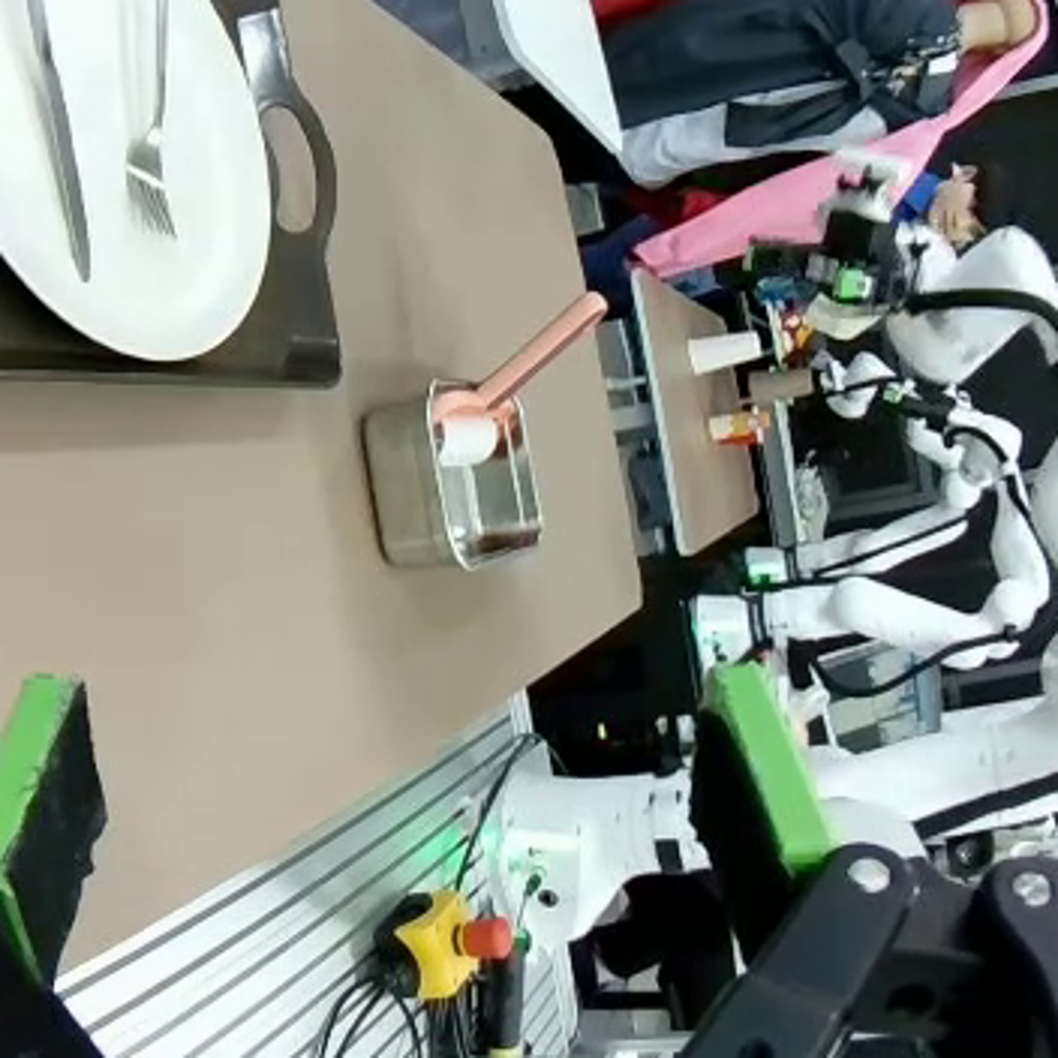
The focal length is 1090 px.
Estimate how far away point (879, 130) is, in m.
1.950
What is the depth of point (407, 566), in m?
0.738
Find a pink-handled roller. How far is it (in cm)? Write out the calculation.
Pixel: (488, 401)
Edge pixels: (452, 419), (605, 312)
Apparent span = sqrt((605 - 452)^2 + (419 - 312)^2) = 187 px
Actual span: about 12.7 cm
Depth = focal length * actual span / apparent span = 1090 * 12.7 / 187 = 74.0 cm
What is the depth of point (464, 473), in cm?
84.0
